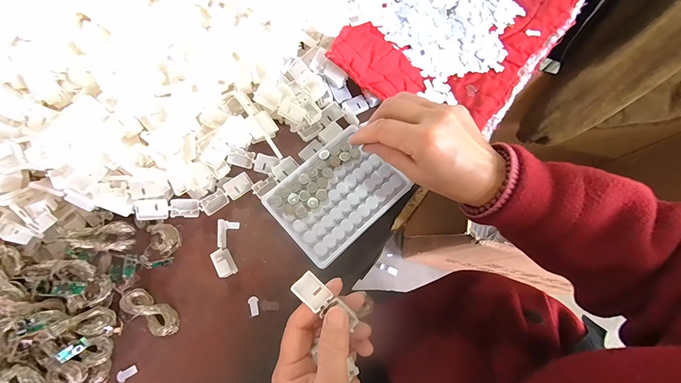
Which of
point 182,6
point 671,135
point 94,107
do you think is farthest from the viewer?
point 671,135

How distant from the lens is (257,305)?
0.304 metres

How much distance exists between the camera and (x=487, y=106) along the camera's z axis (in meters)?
0.364

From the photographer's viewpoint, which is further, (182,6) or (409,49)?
(409,49)

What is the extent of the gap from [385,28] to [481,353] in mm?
396

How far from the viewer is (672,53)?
0.496 m

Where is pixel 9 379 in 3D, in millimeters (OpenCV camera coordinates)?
(-261, 149, 249)

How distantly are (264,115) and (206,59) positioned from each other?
76mm

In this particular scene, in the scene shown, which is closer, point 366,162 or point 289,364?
point 289,364

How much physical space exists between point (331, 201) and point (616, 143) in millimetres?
850

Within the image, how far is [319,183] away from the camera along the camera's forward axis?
0.321 m

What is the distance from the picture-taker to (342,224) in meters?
0.314

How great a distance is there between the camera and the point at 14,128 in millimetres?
265

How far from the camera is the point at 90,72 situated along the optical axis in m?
0.294

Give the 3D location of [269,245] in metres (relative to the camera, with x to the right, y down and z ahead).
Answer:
(-0.073, 0.055, 0.321)

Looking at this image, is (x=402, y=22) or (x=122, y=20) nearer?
(x=122, y=20)

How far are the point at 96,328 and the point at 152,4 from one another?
310 mm

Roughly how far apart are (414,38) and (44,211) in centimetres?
42.2

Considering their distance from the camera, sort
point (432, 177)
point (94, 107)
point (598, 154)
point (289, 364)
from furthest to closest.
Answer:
point (598, 154) > point (94, 107) > point (432, 177) > point (289, 364)

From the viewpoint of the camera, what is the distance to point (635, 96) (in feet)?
1.890

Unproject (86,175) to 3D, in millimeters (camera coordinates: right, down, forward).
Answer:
(-222, -14, 276)

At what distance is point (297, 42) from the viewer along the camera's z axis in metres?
0.365

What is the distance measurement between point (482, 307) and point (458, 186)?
20.8 cm
